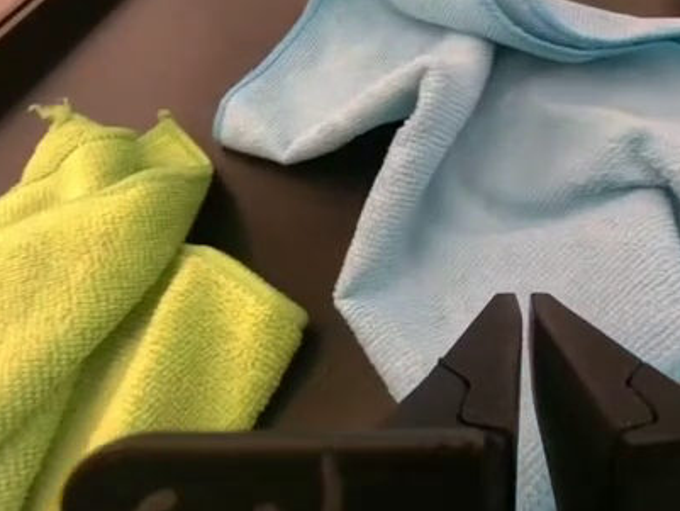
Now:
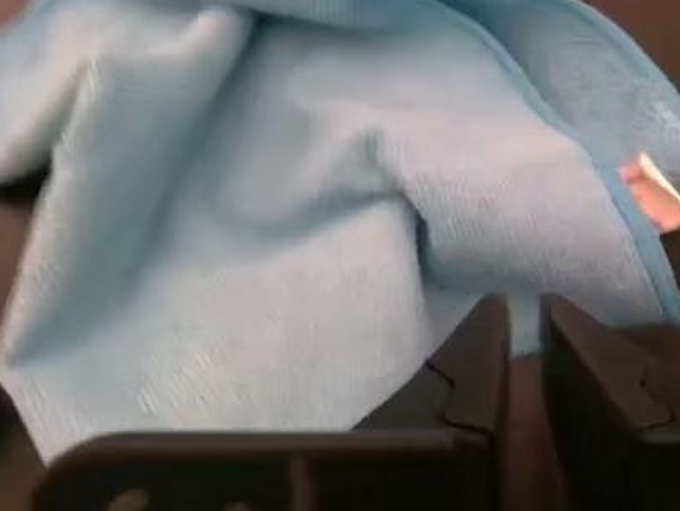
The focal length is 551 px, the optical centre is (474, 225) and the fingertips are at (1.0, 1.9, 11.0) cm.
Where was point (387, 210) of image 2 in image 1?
[647, 196]
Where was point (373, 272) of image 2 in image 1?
[642, 244]
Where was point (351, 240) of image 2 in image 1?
[623, 214]
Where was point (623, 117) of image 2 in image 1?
out of view
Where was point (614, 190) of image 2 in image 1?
out of view
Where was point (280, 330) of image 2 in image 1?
[562, 284]
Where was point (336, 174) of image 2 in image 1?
[601, 165]
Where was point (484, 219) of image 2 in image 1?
out of view
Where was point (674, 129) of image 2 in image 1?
out of view
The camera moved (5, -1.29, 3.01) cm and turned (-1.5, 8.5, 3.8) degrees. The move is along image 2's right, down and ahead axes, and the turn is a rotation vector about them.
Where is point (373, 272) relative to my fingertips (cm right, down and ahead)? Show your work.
Match in image 1: (642, 244)
Lens distortion: small
Without the rotation = (642, 244) rotated by (1.5, -8.5, -3.8) degrees = (556, 221)
Disparity in x = 556 - 373 = 183 px
Pixels from centre = 556 - 474 = 82 px
Depth = (focal length · move right - pixels from centre · move ahead) / disparity = (551 · 5 - 82 · 3.01) / 183 = (2755 - 246.82) / 183 = 2508.18 / 183 = 13.7 cm
Right of the camera = (x - centre x) · depth / focal length = (373 - 474) · 13.7 / 551 = -2.5 cm
Down from the camera = (y - centre y) · depth / focal length = (272 - 225) · 13.7 / 551 = 1.2 cm
From the fingertips = (right, down, depth) - fingertips = (-2.5, 1.2, 13.7) - (1.0, 1.9, 11.0) = (-3.5, -0.7, 2.7) cm
Is that point where the fingertips would close? no
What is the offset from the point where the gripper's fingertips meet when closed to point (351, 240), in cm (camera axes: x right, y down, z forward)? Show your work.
Match in image 1: (623, 214)
Lens distortion: small
Without the rotation = (623, 214) rotated by (1.5, -8.5, -3.8) degrees = (537, 193)
Disparity in x = 537 - 351 = 186 px
Pixels from centre = 537 - 474 = 63 px
Depth = (focal length · move right - pixels from centre · move ahead) / disparity = (551 · 5 - 63 · 3.01) / 186 = (2755 - 189.63) / 186 = 2565.37 / 186 = 13.8 cm
Right of the camera = (x - centre x) · depth / focal length = (351 - 474) · 13.8 / 551 = -3.1 cm
Down from the camera = (y - centre y) · depth / focal length = (240 - 225) · 13.8 / 551 = 0.4 cm
From the fingertips = (right, down, depth) - fingertips = (-3.1, 0.4, 13.8) - (1.0, 1.9, 11.0) = (-4.1, -1.5, 2.8) cm
Is that point where the fingertips would close? no
